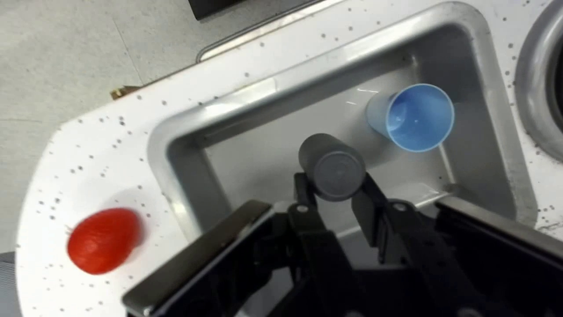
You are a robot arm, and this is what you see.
the grey sink at <260, 154> z distance from camera: 29.5 cm
nearest to cam (the speckled white countertop at <87, 154>|the grey cylindrical block at <334, 169>): The grey cylindrical block
the surface at <74, 86> or the red tomato-shaped toy at <104, 240> farther away: The surface at <74, 86>
estimated depth of the translucent blue cup at <416, 117>: 26.1 cm
the surface at <342, 152> depth (from camera): 14.9 cm
farther one between the surface at <530, 250> and the surface at <118, 51>: The surface at <118, 51>
camera proximity the surface at <331, 224> vs the surface at <498, 238>: The surface at <498, 238>
camera range to the surface at <23, 65>: 75.1 cm
